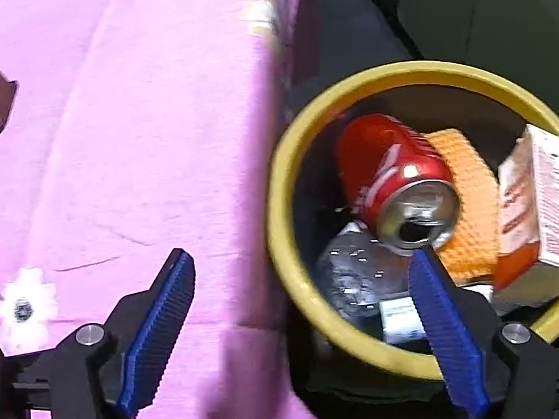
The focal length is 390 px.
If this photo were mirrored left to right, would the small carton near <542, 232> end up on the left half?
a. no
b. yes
b
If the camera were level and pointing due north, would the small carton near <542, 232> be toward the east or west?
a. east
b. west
a
